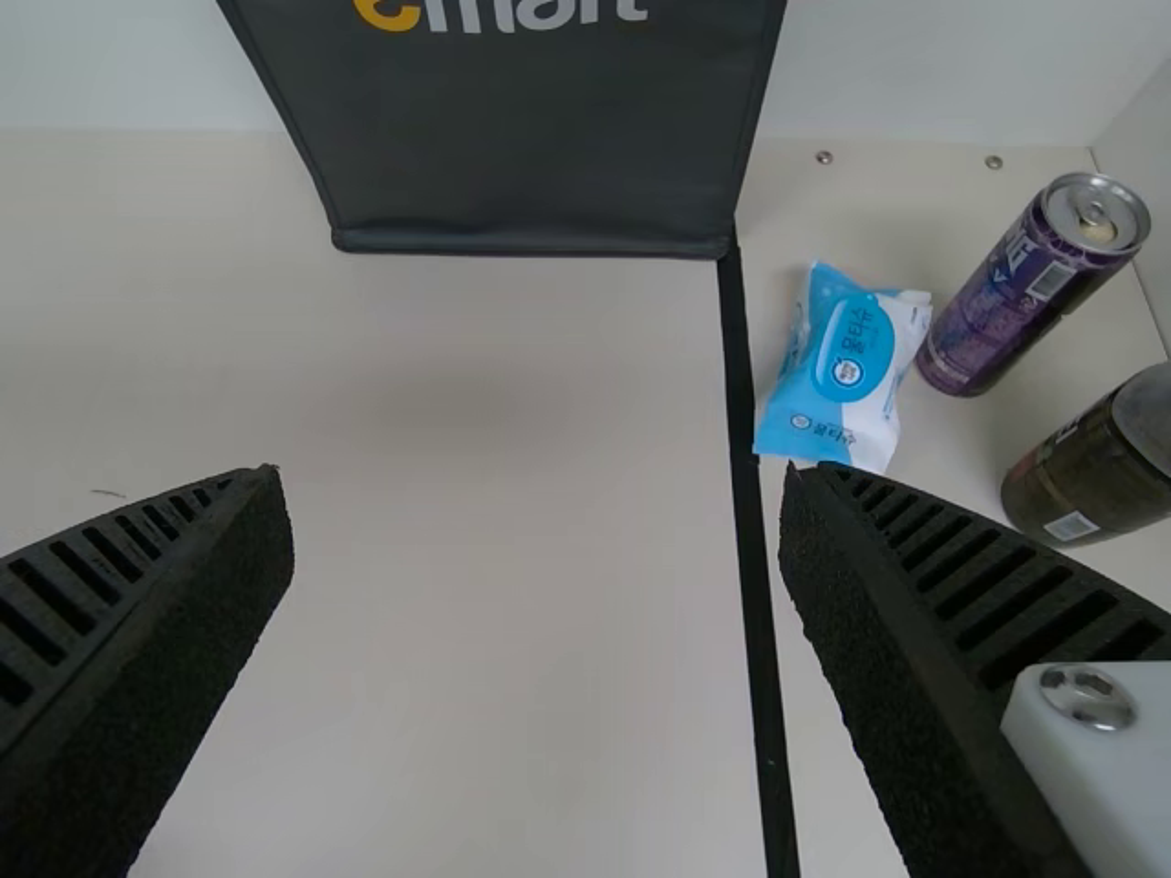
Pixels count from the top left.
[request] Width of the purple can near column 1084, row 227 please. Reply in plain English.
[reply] Maybe 5cm.
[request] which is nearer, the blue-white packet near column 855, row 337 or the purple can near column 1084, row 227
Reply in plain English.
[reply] That would be the purple can.
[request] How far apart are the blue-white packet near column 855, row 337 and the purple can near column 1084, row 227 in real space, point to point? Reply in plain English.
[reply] 13cm
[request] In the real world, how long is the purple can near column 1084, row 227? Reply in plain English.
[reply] Best guess, 16cm.
